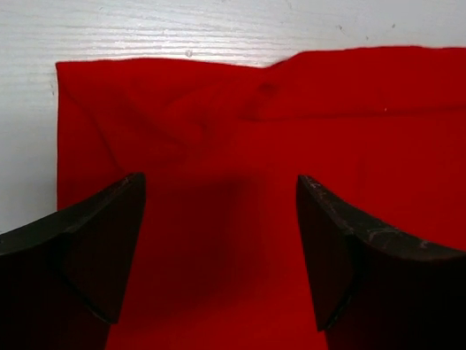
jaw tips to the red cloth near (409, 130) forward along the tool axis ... 0.065 m
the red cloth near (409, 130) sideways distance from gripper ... right: 0.119 m
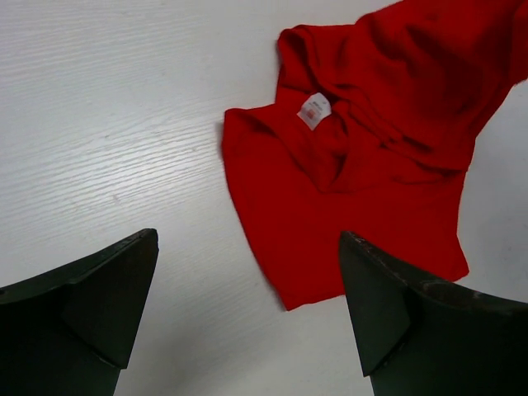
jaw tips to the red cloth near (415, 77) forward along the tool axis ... 0.233 m
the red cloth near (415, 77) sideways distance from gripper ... right: 0.169 m
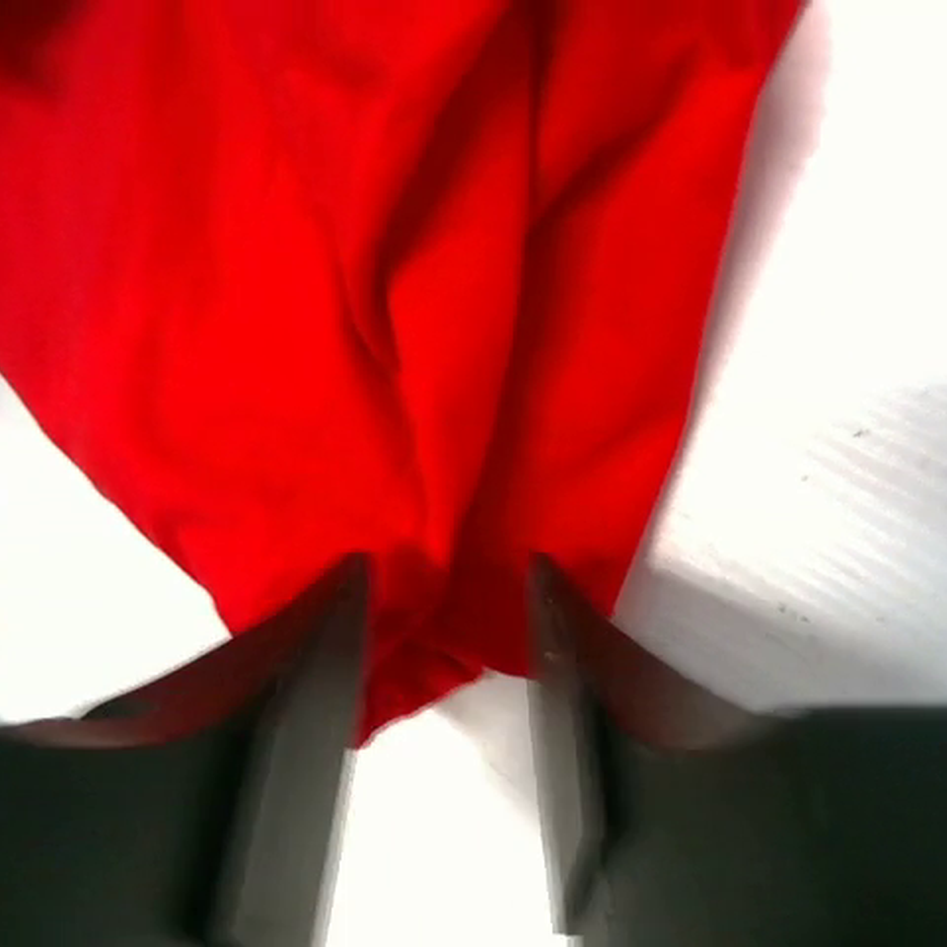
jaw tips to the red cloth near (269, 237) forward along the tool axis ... 0.085 m
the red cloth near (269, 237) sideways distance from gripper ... left: 0.046 m
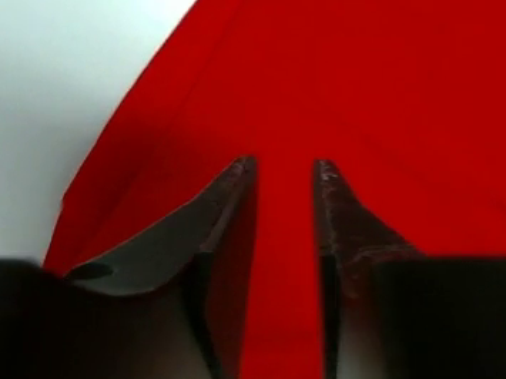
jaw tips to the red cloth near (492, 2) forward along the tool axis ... 0.131 m
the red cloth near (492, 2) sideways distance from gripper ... right: 0.097 m
